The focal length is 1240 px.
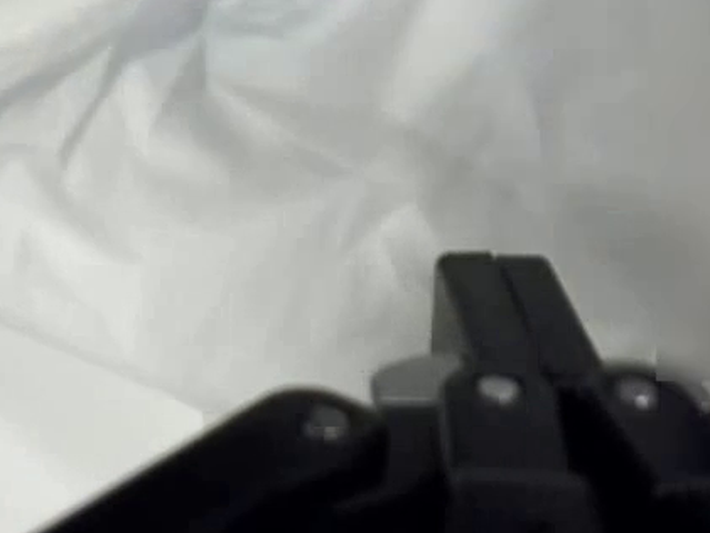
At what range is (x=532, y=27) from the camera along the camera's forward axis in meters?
0.218

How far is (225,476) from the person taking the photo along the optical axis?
0.112 meters

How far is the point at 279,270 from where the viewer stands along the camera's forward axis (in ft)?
0.712

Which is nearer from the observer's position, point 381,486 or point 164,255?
point 381,486

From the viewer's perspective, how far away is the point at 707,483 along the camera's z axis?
0.109m

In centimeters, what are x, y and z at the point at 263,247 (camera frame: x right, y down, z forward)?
(-1.6, -0.4, 21.8)

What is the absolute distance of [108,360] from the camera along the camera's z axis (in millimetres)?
226

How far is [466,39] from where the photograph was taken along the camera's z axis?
0.714 feet

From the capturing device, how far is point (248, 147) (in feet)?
0.720

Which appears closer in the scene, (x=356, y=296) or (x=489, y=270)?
(x=489, y=270)

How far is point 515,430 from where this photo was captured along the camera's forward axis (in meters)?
0.123

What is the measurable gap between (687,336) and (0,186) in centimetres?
12.5

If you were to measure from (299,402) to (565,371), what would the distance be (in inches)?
1.28

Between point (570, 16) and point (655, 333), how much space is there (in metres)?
0.057

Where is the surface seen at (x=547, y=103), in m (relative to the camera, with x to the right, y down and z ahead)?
(0.033, -0.028, 0.217)

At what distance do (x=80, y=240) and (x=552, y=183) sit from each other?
0.085 m

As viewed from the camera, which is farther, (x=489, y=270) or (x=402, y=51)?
(x=402, y=51)

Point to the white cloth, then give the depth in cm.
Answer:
[223, 98], 22.1 cm
